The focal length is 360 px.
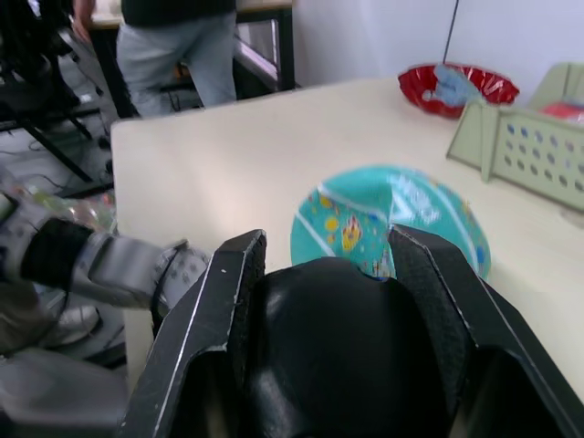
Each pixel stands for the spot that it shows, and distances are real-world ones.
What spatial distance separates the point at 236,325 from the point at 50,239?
305mm

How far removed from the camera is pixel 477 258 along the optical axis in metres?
0.26

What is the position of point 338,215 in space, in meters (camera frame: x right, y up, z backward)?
(0.042, 0.000, -0.324)

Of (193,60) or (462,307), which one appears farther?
(193,60)

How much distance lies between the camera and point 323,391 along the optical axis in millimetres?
62

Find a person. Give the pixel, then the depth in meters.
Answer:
(179, 41), 1.128 meters

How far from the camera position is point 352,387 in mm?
63

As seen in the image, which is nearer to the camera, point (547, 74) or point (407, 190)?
point (407, 190)

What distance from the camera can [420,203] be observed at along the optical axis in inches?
10.20

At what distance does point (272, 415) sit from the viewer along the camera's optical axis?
0.06 metres

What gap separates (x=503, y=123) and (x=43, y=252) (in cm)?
55.3

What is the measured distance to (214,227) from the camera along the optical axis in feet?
1.58

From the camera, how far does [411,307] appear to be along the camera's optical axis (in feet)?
0.26

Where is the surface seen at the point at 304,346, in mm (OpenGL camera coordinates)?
(2, -25, -67)

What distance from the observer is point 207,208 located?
0.51 metres

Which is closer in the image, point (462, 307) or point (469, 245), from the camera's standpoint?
point (462, 307)

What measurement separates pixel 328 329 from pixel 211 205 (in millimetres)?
465

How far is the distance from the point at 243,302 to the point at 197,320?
0.035 feet
